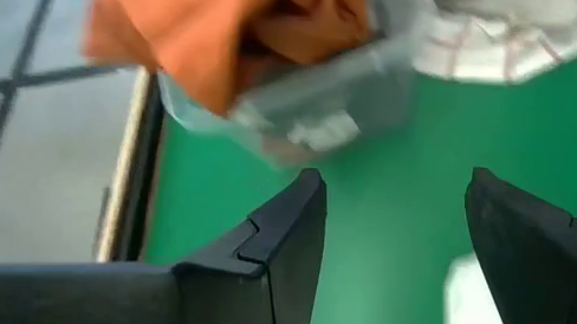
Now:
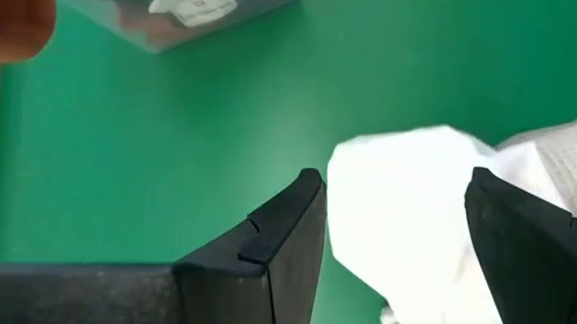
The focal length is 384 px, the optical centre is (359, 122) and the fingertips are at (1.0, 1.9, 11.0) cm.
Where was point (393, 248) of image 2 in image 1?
out of view
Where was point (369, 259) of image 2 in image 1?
out of view
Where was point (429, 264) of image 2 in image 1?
out of view
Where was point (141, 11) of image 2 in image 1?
[280, 139]
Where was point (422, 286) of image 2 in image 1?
out of view
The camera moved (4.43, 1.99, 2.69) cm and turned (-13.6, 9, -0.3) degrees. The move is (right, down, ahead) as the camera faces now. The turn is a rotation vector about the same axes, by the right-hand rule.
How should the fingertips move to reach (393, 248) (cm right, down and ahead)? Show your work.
Same point in image 1: out of view, so can't triangulate
Depth by eye ≈ 24.1 cm
Right of the camera = (x − centre x) × depth / focal length = (393 − 359) × 24.1 / 384 = 2.1 cm
Down from the camera = (y − centre y) × depth / focal length = (248 − 122) × 24.1 / 384 = 7.9 cm
Offset = (right, down, depth) − fingertips = (2.1, 7.9, 24.1) − (1.0, 1.9, 11.0) = (1.1, 6.0, 13.1) cm
Is that point where the fingertips would close? no
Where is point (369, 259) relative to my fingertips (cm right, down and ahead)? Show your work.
Same point in image 1: out of view, so can't triangulate
Depth by eye ≈ 24.8 cm
Right of the camera = (x − centre x) × depth / focal length = (369 − 359) × 24.8 / 384 = 0.6 cm
Down from the camera = (y − centre y) × depth / focal length = (259 − 122) × 24.8 / 384 = 8.8 cm
Offset = (right, down, depth) − fingertips = (0.6, 8.8, 24.8) − (1.0, 1.9, 11.0) = (-0.4, 6.9, 13.8) cm
Is that point where the fingertips would close? no
